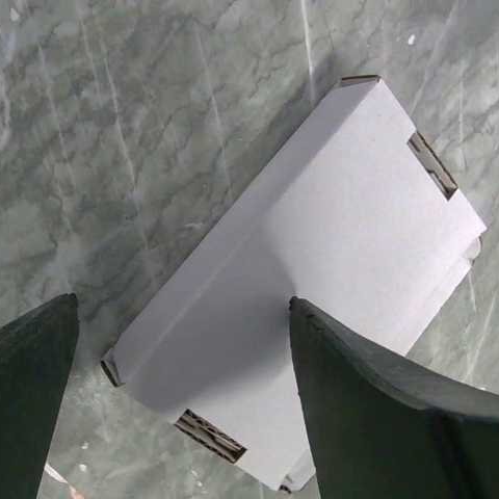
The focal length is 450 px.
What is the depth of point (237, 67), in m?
0.16
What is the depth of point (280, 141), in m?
0.17
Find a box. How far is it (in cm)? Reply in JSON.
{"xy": [348, 231], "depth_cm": 15.2}
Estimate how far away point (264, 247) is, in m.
0.14
